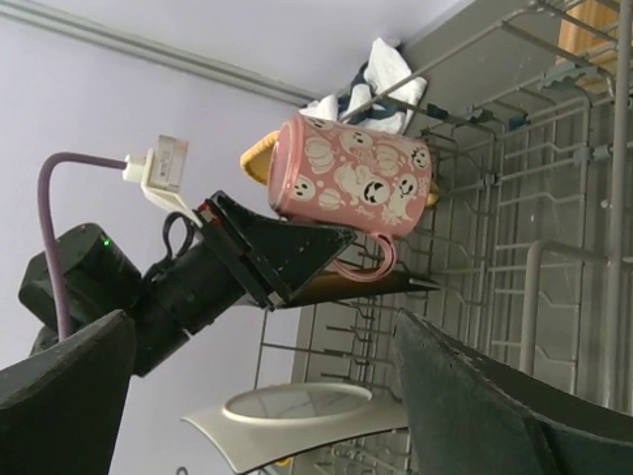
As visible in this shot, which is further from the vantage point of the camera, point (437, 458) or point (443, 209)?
point (443, 209)

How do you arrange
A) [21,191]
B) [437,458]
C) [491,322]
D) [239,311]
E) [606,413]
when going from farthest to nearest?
1. [239,311]
2. [21,191]
3. [491,322]
4. [437,458]
5. [606,413]

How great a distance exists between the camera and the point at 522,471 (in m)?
0.076

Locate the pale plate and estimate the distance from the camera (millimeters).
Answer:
(296, 415), 481 millimeters

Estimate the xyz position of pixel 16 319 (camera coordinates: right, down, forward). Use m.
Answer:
(-0.502, 0.136, 0.812)

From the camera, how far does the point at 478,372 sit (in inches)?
3.90

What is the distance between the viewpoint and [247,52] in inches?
37.06

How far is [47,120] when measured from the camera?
86.4 centimetres

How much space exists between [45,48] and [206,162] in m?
0.347

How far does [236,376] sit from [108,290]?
0.664 meters

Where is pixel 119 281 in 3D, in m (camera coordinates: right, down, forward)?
(-0.140, 0.031, 0.351)

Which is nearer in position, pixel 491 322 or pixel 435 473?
pixel 435 473

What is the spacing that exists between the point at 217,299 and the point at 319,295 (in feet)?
0.419

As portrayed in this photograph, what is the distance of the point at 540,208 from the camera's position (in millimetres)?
489

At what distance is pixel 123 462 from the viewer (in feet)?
2.837

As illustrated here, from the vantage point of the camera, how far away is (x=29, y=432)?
0.259ft

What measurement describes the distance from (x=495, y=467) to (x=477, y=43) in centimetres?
65.0

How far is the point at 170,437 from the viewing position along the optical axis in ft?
2.968
